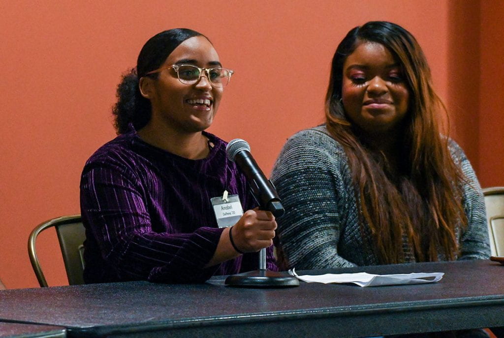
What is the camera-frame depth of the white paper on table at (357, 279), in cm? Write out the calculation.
Opposite edges: (290, 274), (443, 277)
Physical span across the view ≈ 32.9 cm
Span in pixels = √((443 - 290)² + (277 - 274)²) = 153 px
Focal length ≈ 2290 px
Depth = focal length × physical span / span in pixels = 2290 × 32.9 / 153 = 492.4 cm
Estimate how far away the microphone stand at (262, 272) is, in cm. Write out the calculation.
Opposite edges: (224, 281), (299, 281)
Physical span across the view ≈ 16.0 cm
Span in pixels = 299 - 224 = 75 px
Depth = focal length × physical span / span in pixels = 2290 × 16.0 / 75 = 488.5 cm
